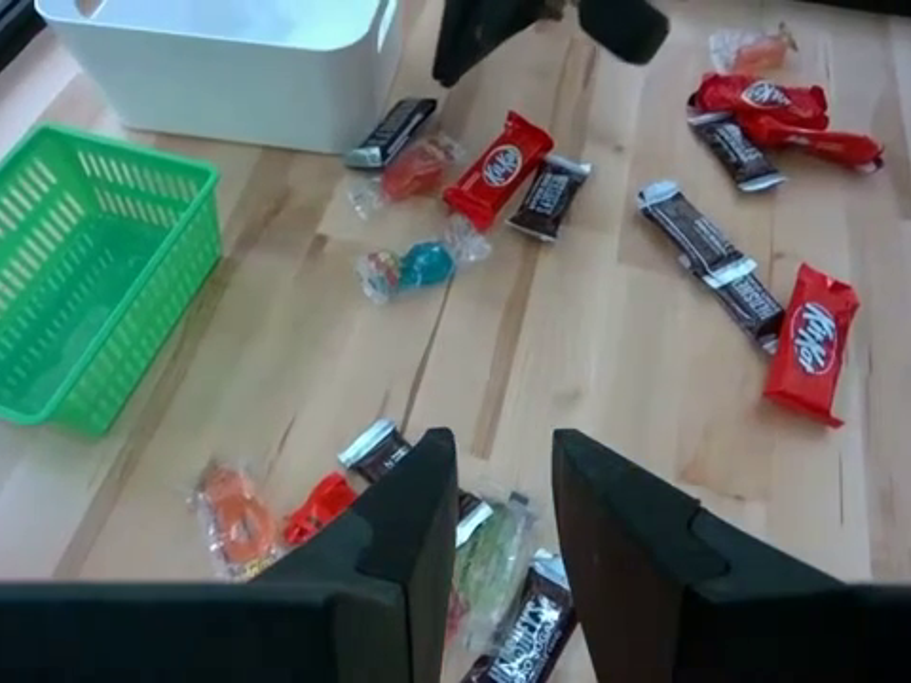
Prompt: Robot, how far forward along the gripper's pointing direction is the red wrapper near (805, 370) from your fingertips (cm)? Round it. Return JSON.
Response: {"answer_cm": 19}

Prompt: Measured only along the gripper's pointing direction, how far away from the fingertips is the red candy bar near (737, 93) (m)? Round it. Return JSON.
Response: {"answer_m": 0.34}

